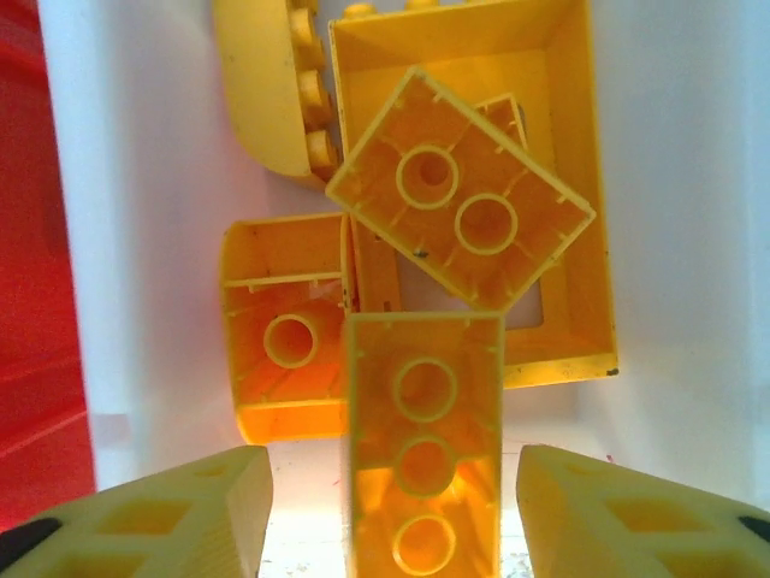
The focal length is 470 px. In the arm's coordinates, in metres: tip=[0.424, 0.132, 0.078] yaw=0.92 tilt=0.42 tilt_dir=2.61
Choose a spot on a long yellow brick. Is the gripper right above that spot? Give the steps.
Long yellow brick: at (421, 458)
Spot straight below the gripper: (394, 462)
Gap right in the picture ≈ 0.006 m
Gap up in the picture ≈ 0.001 m
Picture right, in the arm's axes = (cos(yaw), sin(yaw)) = (cos(0.92), sin(0.92)) = (0.606, 0.796)
Picture up, in the arm's axes = (-sin(yaw), cos(yaw)) = (-0.796, 0.606)
Move = gap right × picture right + gap up × picture up = 0.006 × (0.606, 0.796) + 0.001 × (-0.796, 0.606) = (0.003, 0.005) m
New position = tip + move = (0.424, 0.132) + (0.003, 0.005) = (0.427, 0.137) m
Distance to move = √(0.003² + 0.005²) = 0.006 m
Lined up (within 0.02 m)? 0.006 < 0.02, so yes
